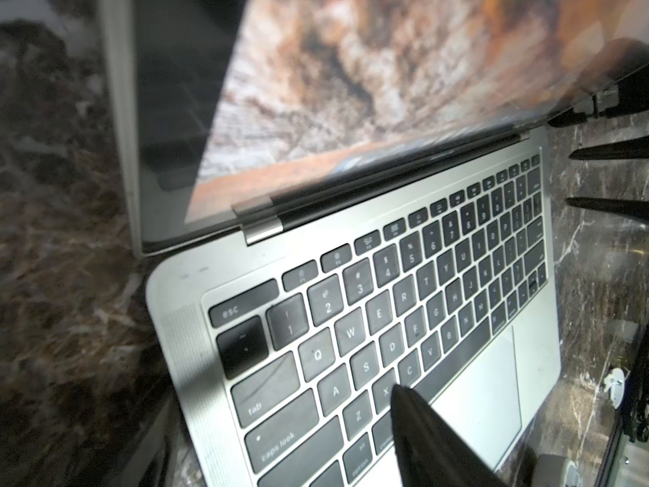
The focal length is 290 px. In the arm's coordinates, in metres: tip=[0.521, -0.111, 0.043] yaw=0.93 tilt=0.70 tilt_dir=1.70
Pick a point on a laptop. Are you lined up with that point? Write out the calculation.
Laptop: at (299, 301)
Going straight down, the gripper lands at: (267, 383)
Error right in the image: about 0.014 m
Error up in the image: about 0.026 m
Image right, in the arm's axes = (cos(yaw), sin(yaw)) = (cos(0.93), sin(0.93)) = (0.598, 0.802)
Image up, in the arm's axes = (-sin(yaw), cos(yaw)) = (-0.802, 0.598)
Move = error right * image right + error up * image up = 0.014 * (0.598, 0.802) + 0.026 * (-0.802, 0.598) = (-0.012, 0.027) m
New position = tip + move = (0.521, -0.111) + (-0.012, 0.027) = (0.509, -0.084) m
Length of the move = sqrt((-0.012)^2 + 0.027^2) = 0.030 m
Lined up (within 0.02 m)? 0.030 >= 0.02, so no
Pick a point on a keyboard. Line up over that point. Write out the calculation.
Keyboard: at (384, 314)
Going straight down, the gripper lands at: (267, 383)
Error right in the image: about 0.063 m
Error up in the image: about 0.014 m
Image right, in the arm's axes = (cos(yaw), sin(yaw)) = (cos(0.93), sin(0.93)) = (0.598, 0.802)
Image up, in the arm's axes = (-sin(yaw), cos(yaw)) = (-0.802, 0.598)
Move = error right * image right + error up * image up = 0.063 * (0.598, 0.802) + 0.014 * (-0.802, 0.598) = (0.026, 0.059) m
New position = tip + move = (0.521, -0.111) + (0.026, 0.059) = (0.547, -0.052) m
Length of the move = sqrt(0.026^2 + 0.059^2) = 0.064 m
Lined up to begin with (within 0.02 m)? 0.064 >= 0.02, so no
